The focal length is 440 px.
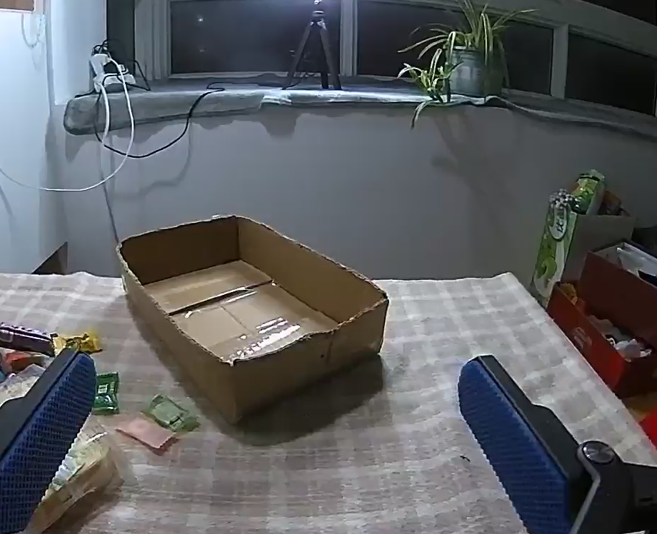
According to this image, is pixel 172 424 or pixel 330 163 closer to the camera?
pixel 172 424

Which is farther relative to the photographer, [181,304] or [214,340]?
[181,304]

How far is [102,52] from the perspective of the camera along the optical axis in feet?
2.948

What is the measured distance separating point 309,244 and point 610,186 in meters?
0.763

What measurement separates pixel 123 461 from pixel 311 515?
135 millimetres

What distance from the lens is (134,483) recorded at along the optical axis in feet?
0.818

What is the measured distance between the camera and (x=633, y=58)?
149.0 centimetres

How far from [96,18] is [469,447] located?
117.3 cm

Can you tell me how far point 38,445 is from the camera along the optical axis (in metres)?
0.071

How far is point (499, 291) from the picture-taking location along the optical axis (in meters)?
0.521

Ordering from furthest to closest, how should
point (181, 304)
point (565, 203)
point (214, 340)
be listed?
point (565, 203) → point (181, 304) → point (214, 340)

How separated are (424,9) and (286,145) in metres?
1.015

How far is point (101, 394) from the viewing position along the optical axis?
0.318 metres

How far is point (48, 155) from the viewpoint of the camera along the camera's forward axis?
772mm

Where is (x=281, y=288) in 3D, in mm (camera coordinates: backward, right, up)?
(-503, -54, -24)

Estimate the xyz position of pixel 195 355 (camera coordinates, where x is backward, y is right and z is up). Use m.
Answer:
(-0.310, -0.097, -0.067)

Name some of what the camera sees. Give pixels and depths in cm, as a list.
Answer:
- cardboard box (308, 351): 32.3 cm

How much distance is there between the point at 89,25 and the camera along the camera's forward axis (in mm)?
843
